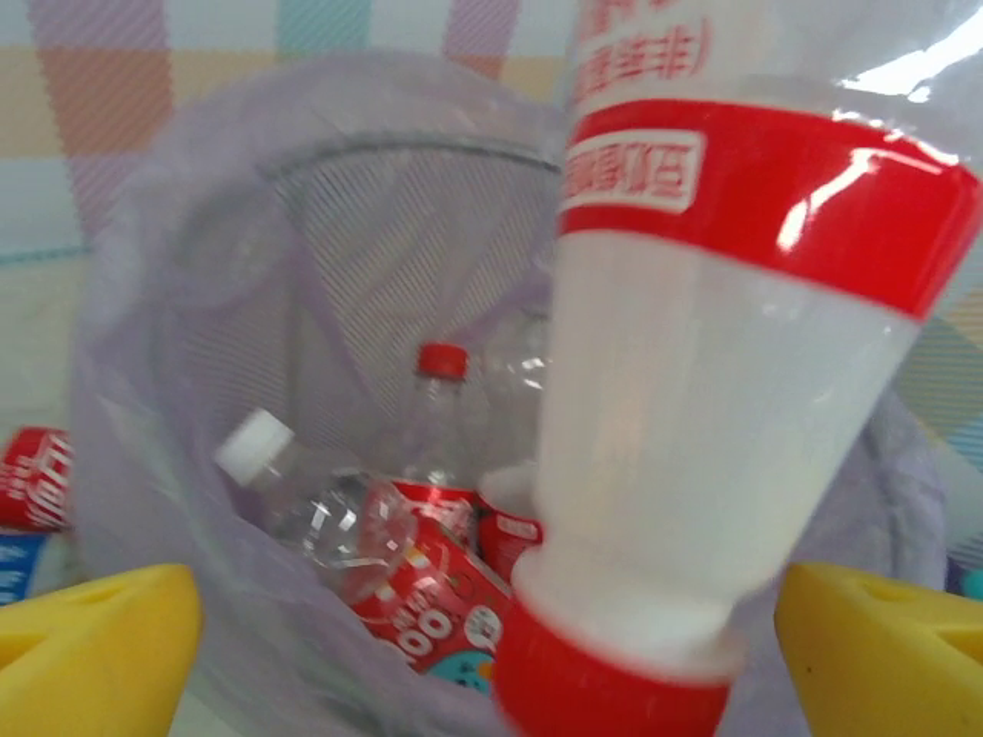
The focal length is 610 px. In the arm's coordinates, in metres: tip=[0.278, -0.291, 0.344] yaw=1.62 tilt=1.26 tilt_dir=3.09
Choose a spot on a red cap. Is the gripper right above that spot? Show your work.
Red cap: at (441, 360)
Going straight down, the gripper lands at: (487, 598)
Offset right in the picture ≈ 0.022 m (measured in the arm's xy plane; from this camera angle, the point appears left of the landing spot)
Offset up in the picture ≈ 0.212 m
Picture right, in the arm's axes = (cos(yaw), sin(yaw)) = (cos(1.62), sin(1.62)) = (-0.049, 0.999)
Picture up, in the arm's axes = (-sin(yaw), cos(yaw)) = (-0.999, -0.049)
Move = offset right × picture right + offset up × picture up = 0.022 × (-0.049, 0.999) + 0.212 × (-0.999, -0.049) = (-0.213, 0.012) m
Goal = tip + move = (0.278, -0.291) + (-0.213, 0.012) = (0.065, -0.279) m
Length of the move = √((-0.213)² + 0.012²) = 0.213 m
Lined up (within 0.02 m)? 0.213 ≥ 0.02, so no
